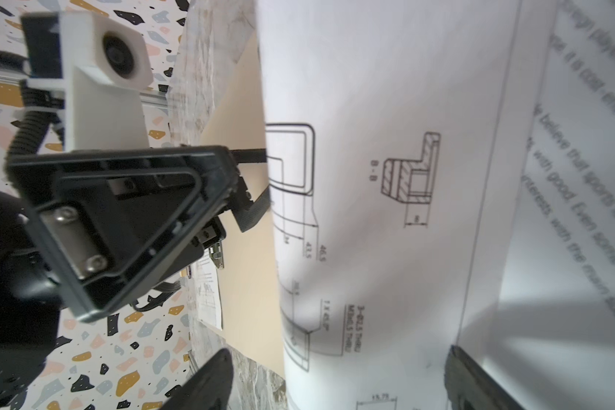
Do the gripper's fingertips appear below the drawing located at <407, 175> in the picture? yes
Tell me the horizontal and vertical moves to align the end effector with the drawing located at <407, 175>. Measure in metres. 0.022 meters right; 0.064 meters up
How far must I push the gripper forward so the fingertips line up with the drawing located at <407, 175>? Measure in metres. about 0.012 meters
